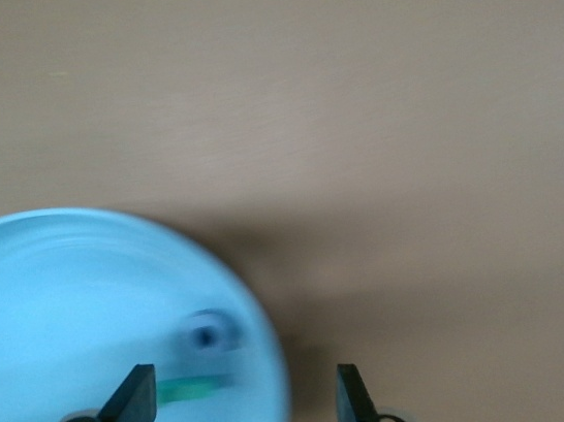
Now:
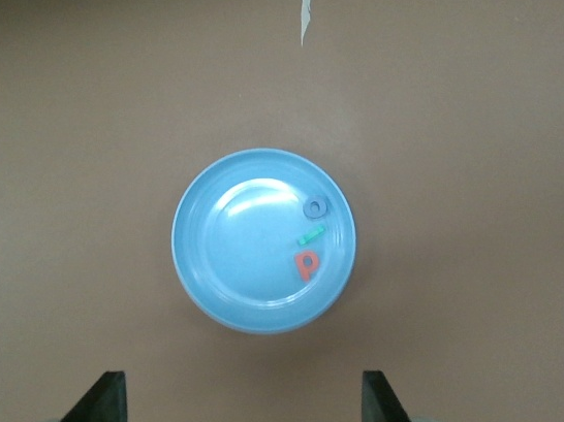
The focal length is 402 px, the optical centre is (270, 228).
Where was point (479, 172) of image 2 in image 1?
[532, 285]
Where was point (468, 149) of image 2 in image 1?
[518, 238]
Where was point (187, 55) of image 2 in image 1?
out of view
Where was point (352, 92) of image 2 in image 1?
[306, 97]
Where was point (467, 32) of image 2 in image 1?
[549, 1]
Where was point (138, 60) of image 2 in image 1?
out of view
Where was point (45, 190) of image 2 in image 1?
out of view
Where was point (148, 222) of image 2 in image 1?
out of view
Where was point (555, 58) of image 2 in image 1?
out of view
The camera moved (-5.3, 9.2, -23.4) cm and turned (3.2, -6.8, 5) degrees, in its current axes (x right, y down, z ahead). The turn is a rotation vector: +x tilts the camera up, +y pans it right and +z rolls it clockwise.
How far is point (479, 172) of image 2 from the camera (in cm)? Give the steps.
In image 1: (532, 285)
Lens distortion: small
Without the rotation = (532, 285) rotated by (-3.2, 6.8, -5) degrees = (614, 287)
Disparity in x = 614 - 479 = 135 px
Pixels from centre = 614 - 270 = 344 px
Depth = (focal length * move right - pixels from centre * move ahead) / disparity = (402 * (-5.3) - 344 * (-23.4)) / 135 = (-2130.6 - (-8049.6)) / 135 = 5919 / 135 = 43.8 cm
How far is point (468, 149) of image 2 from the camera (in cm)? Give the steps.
In image 1: (518, 238)
Lens distortion: small
Without the rotation = (518, 238) rotated by (-3.2, 6.8, -5) degrees = (591, 237)
Disparity in x = 591 - 468 = 123 px
Pixels from centre = 591 - 270 = 321 px
Depth = (focal length * move right - pixels from centre * move ahead) / disparity = (402 * (-5.3) - 321 * (-23.4)) / 123 = (-2130.6 - (-7511.4)) / 123 = 5380.8 / 123 = 43.7 cm
